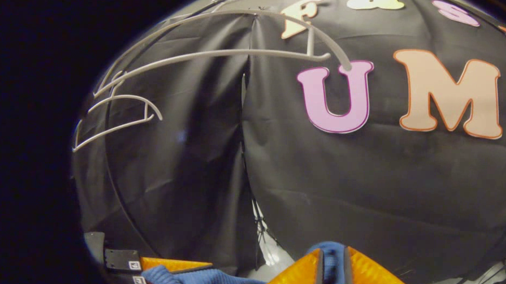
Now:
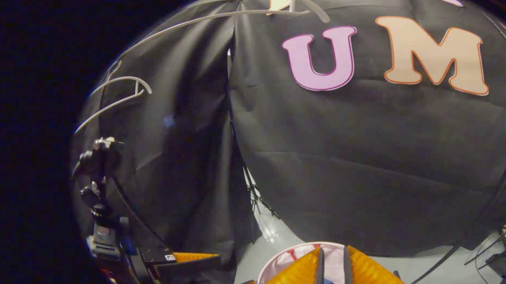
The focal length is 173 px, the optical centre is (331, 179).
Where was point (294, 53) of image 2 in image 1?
[309, 88]
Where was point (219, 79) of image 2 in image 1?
[232, 106]
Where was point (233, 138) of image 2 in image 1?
[244, 171]
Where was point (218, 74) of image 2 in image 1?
[232, 102]
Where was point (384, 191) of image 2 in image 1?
[391, 234]
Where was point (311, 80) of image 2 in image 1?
[325, 121]
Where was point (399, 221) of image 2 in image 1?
[404, 261]
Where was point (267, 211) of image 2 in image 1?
[272, 242]
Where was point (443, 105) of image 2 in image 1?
[456, 151]
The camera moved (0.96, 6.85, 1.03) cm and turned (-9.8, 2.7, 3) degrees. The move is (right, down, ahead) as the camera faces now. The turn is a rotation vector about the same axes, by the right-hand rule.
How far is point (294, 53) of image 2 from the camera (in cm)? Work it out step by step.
Match in image 1: (309, 88)
Lens distortion: too large to triangulate
Depth by eye ≈ 45.3 cm
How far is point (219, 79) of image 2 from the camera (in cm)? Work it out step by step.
Match in image 1: (232, 106)
Lens distortion: too large to triangulate
Depth by eye ≈ 52.0 cm
